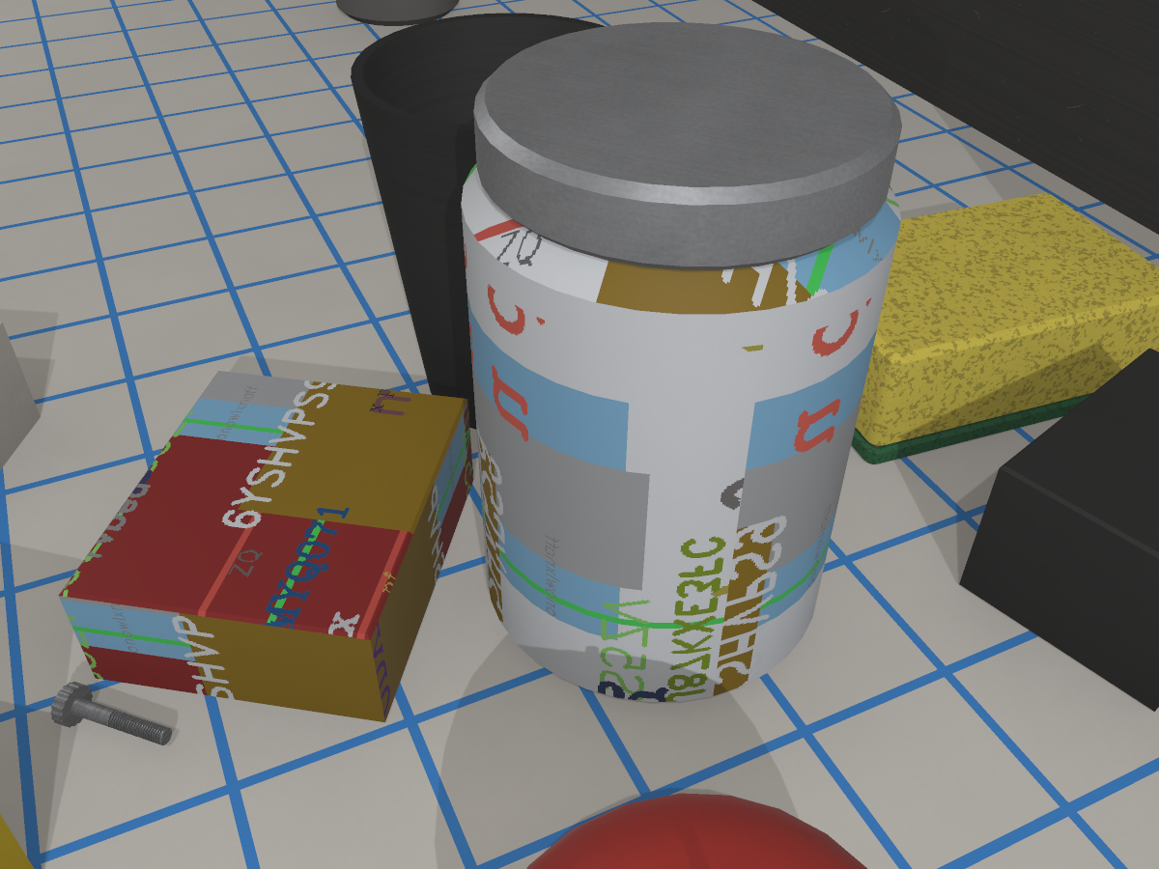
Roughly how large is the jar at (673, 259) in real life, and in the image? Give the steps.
Real span ≈ 14.5 cm
Endpoints: (614, 696), (706, 23)
Apparent span = √((706 − 614)² + (696 − 23)²) = 679 px
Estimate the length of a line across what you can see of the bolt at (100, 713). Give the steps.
Real span ≈ 2.8 cm
Endpoints: (54, 698), (170, 737)
Apparent span = √((170 − 54)² + (737 − 698)²) = 122 px
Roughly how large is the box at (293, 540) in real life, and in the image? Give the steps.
Real span ≈ 7.8 cm
Endpoints: (117, 513), (443, 563)
Apparent span = √((443 − 117)² + (563 − 513)²) = 330 px
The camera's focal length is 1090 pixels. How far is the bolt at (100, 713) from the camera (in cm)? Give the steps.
Distance = focal length × real span ÷ apparent span = 1090 × 2.8 ÷ 122 = 25.0 cm
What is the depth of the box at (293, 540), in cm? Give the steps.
Distance = focal length × real span ÷ apparent span = 1090 × 7.8 ÷ 330 = 25.8 cm
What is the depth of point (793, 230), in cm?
17.4
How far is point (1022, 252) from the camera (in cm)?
33.2
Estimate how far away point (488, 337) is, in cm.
20.6
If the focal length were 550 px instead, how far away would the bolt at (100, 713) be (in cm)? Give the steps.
Distance = focal length × real span ÷ apparent span = 550 × 2.8 ÷ 122 = 12.6 cm
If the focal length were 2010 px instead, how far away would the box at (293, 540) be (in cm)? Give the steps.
Distance = focal length × real span ÷ apparent span = 2010 × 7.8 ÷ 330 = 47.5 cm
